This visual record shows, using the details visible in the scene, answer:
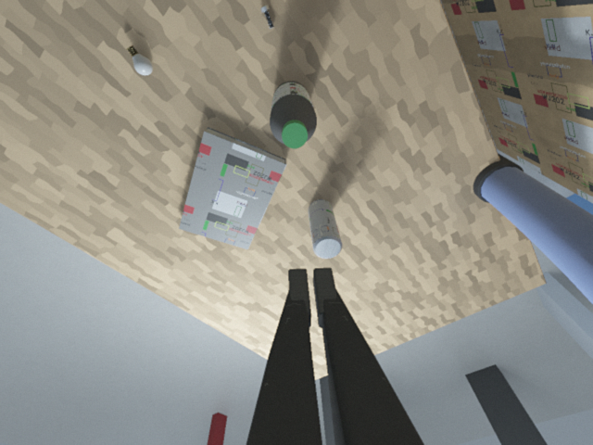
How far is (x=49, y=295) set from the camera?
163.3 cm

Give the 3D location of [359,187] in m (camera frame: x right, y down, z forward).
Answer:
(0.130, -0.072, 0.575)

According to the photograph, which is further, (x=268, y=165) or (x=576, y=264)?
(x=268, y=165)

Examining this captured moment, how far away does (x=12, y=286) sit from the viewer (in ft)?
5.177

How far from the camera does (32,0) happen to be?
38.5cm

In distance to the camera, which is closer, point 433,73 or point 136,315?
point 433,73

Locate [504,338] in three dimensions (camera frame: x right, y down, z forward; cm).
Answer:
(157.7, 88.2, 209.0)

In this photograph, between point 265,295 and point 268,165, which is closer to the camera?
point 268,165

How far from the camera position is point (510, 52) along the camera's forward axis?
758 millimetres

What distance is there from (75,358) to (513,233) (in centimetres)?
271.9

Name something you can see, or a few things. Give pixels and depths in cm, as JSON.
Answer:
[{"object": "bottle", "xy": [292, 113], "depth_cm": 33.4}, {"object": "can", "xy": [324, 229], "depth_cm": 49.5}, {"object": "bulb", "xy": [140, 62], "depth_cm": 41.2}, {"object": "book", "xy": [230, 189], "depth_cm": 53.7}, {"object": "bolt", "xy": [267, 15], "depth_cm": 39.7}]

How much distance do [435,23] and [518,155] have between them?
0.924 metres

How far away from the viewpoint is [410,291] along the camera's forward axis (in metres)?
0.770

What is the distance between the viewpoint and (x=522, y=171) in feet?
1.786

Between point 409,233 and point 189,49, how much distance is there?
566mm

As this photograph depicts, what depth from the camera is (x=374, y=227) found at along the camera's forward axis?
25.05 inches

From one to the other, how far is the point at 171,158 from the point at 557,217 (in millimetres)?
639

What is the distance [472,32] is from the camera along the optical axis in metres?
0.863
